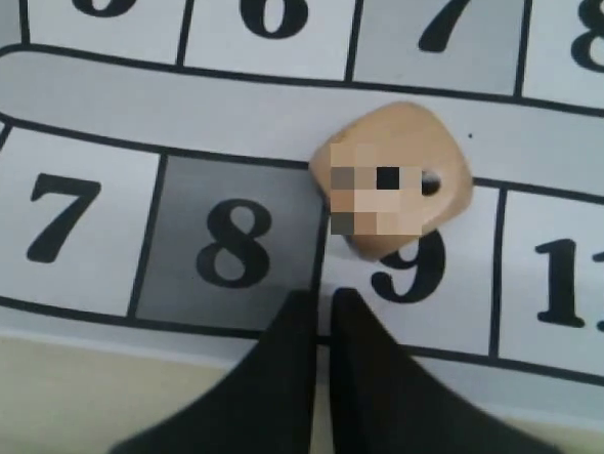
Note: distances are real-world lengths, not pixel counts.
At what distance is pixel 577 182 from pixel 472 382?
59 mm

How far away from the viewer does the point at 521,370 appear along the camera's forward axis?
0.423ft

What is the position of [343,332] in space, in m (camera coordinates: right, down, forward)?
(0.008, 0.020, 0.094)

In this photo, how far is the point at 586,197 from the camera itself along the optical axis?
13.3 cm

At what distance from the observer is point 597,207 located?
133 millimetres

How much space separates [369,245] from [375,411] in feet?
0.167

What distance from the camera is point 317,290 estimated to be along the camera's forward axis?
0.133 meters

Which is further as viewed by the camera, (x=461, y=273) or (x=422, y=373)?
(x=461, y=273)

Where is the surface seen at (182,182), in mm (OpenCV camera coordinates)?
(-32, -12, 137)

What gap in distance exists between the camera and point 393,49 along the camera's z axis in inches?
5.46

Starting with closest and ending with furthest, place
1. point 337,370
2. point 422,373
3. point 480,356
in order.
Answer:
point 422,373, point 337,370, point 480,356

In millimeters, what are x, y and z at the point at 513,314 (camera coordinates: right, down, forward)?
(54, 22, 130)

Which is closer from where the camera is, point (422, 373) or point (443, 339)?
point (422, 373)

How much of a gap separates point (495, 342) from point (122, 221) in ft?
0.336

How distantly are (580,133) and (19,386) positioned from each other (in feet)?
0.530

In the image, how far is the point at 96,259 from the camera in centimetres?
13.5

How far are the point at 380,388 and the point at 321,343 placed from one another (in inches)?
2.29

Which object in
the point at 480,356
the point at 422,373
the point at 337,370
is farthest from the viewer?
the point at 480,356

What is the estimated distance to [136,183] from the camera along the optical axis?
137mm

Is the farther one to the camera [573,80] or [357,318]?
[573,80]

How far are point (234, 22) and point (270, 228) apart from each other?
5.9 centimetres

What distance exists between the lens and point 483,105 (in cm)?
13.6

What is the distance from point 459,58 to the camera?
13.8 cm
